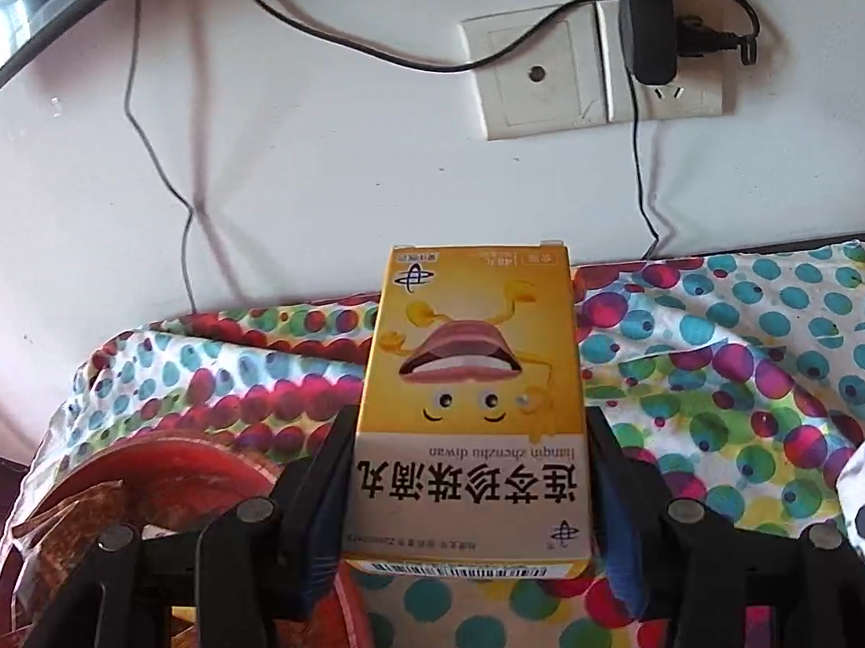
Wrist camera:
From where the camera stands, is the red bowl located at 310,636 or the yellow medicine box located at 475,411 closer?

The yellow medicine box is closest.

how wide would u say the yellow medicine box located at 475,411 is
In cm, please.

Just about 4.8 cm.

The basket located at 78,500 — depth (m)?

Somewhere near 0.235 m.

